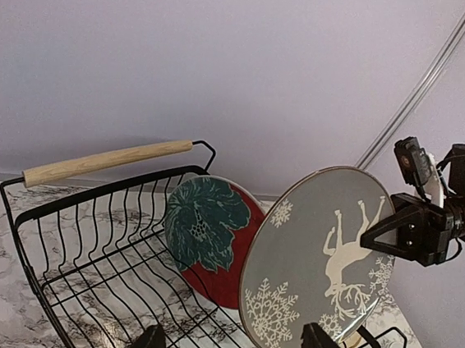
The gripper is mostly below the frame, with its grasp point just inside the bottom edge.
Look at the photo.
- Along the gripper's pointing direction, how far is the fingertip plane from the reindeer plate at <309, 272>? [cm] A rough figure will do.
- Around 15 cm forward.
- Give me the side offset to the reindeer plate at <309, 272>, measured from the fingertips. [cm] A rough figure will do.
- From here, 8 cm right.
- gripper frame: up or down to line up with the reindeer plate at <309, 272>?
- You'd move down.
